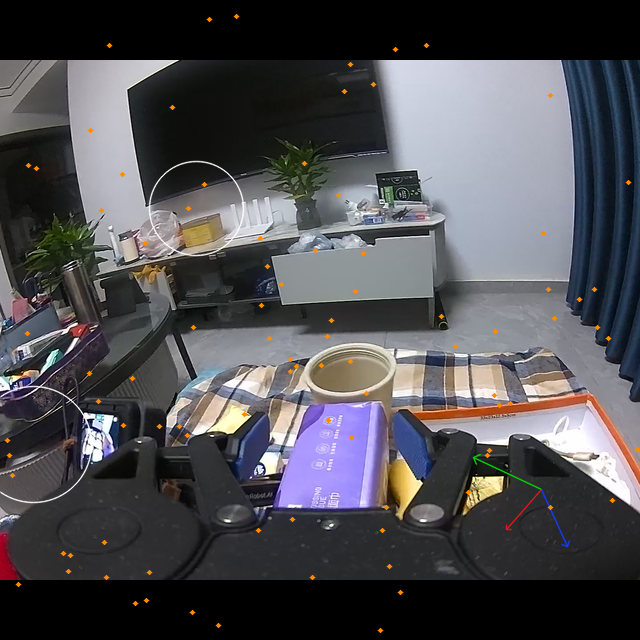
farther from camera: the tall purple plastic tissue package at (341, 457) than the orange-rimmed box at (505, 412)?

No.

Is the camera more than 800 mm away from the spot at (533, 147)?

Yes.

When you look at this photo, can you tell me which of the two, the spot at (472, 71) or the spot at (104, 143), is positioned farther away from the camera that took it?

The spot at (104, 143).

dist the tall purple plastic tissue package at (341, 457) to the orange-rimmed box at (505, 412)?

197 mm.

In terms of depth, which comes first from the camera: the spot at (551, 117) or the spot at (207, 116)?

The spot at (551, 117).

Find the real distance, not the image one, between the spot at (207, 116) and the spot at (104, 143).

932 mm.

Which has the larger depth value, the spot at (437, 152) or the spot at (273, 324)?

The spot at (273, 324).

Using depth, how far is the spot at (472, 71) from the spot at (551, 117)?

443 mm.

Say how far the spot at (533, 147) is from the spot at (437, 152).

497 mm.

